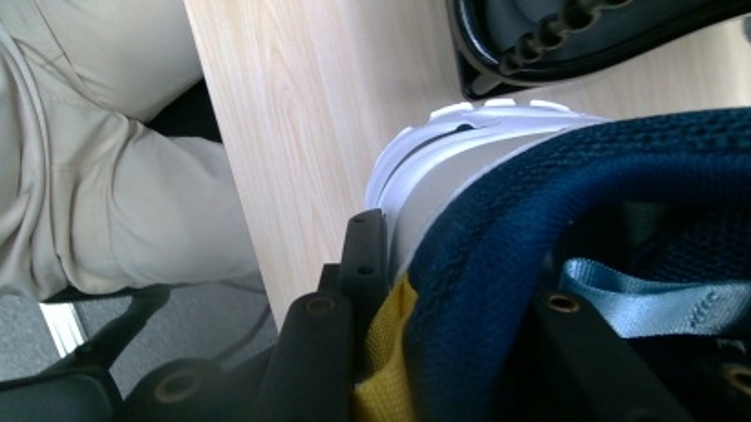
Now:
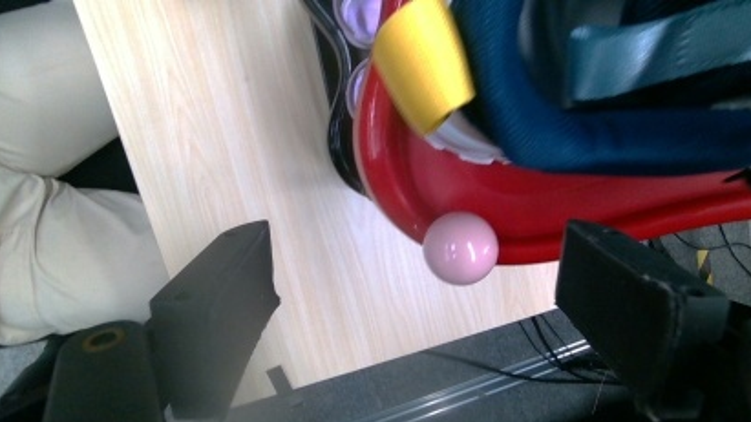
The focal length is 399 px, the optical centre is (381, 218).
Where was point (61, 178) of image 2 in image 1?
[148, 124]
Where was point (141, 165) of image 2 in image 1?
[216, 73]
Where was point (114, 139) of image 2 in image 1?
[199, 77]
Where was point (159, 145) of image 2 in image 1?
[237, 47]
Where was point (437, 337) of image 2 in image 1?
hidden
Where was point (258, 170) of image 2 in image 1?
[351, 77]
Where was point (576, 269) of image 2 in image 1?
on the gripper
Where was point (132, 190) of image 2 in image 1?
[215, 139]
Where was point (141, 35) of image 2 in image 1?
out of view
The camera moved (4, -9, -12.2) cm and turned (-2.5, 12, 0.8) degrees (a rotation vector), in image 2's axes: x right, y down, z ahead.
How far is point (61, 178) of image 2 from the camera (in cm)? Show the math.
Same point in image 1: (148, 124)
Lens distortion: small
Without the rotation = (148, 124) rotated by (2.5, -12, -0.8) degrees = (12, 92)
Shift in y = 92 - 178 = -86 px
Pixels from centre = 92 - 218 = -126 px
Depth = (focal length * move down - pixels from centre * move ahead) / shift = (399 * (-9) - (-126) * (-12.2)) / (-86) = (-3591 - 1537.2) / (-86) = -5128.2 / (-86) = 59.6 cm
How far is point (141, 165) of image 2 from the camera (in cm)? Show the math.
Same point in image 1: (216, 73)
Lens distortion: small
Without the rotation = (216, 73) rotated by (2.5, -12, -0.8) degrees = (100, 37)
Shift in y = 37 - 165 = -128 px
Pixels from centre = 37 - 218 = -181 px
Depth = (focal length * move down - pixels from centre * move ahead) / shift = (399 * (-9) - (-181) * (-12.2)) / (-128) = (-3591 - 2208.2) / (-128) = -5799.2 / (-128) = 45.3 cm
